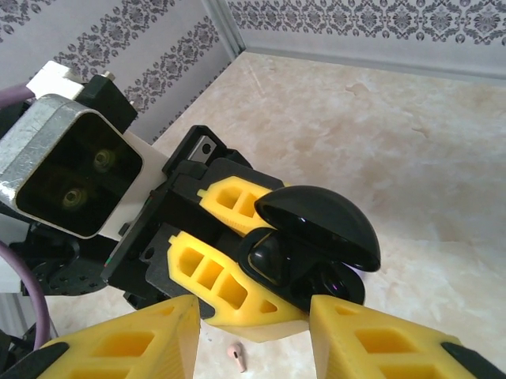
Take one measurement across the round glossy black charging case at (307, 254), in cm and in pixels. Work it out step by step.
True size ≈ 4.2 cm
Edges: (287, 299), (336, 194)
Size in pixels = √((336 − 287)² + (299 − 194)²) = 116 px
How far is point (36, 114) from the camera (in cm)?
10.5
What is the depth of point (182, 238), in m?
0.133
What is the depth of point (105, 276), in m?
0.146
